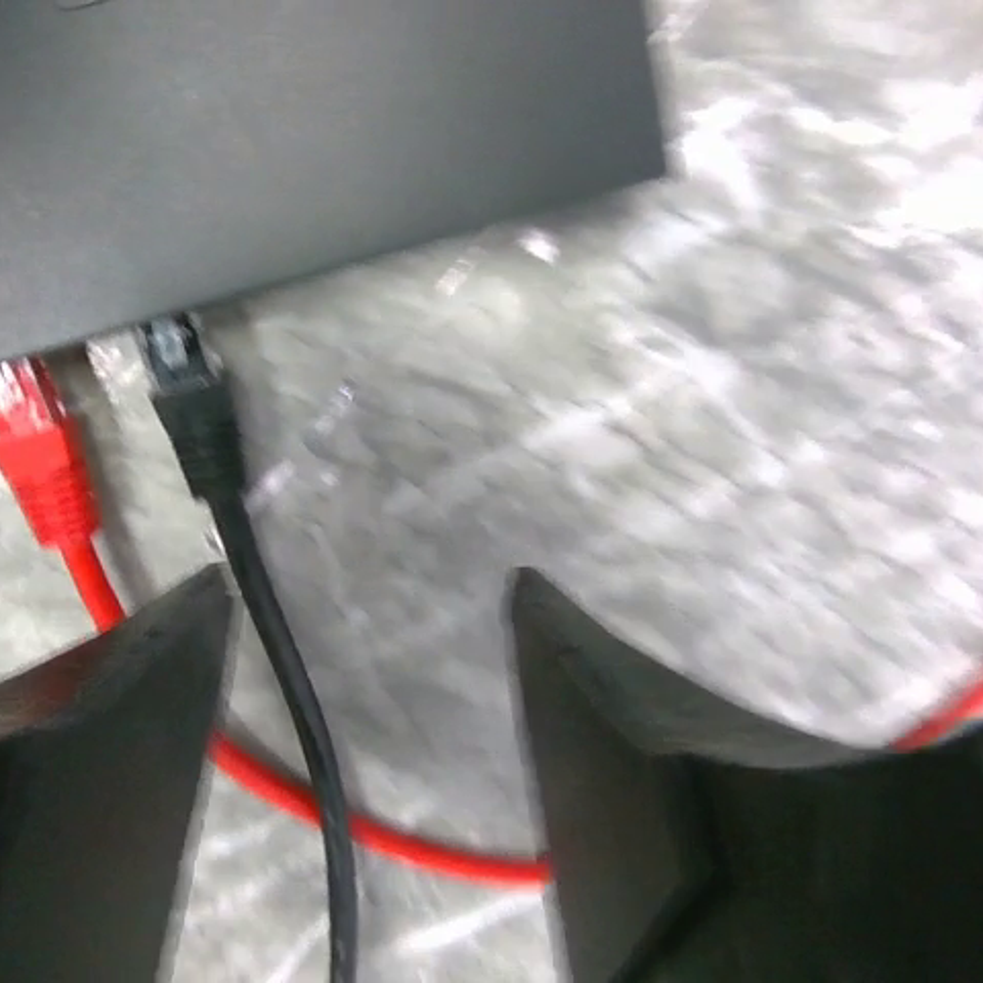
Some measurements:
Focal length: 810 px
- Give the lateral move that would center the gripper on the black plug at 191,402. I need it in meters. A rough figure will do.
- 0.03 m to the left, approximately.
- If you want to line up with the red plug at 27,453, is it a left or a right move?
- Left, as far as I can tell.
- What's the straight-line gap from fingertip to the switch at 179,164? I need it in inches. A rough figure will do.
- The fingertips are 3 in from the switch at 179,164.
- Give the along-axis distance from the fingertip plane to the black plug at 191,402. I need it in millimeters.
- Looks like 19 mm.
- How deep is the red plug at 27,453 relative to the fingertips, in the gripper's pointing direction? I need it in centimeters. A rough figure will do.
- It's 1 cm.
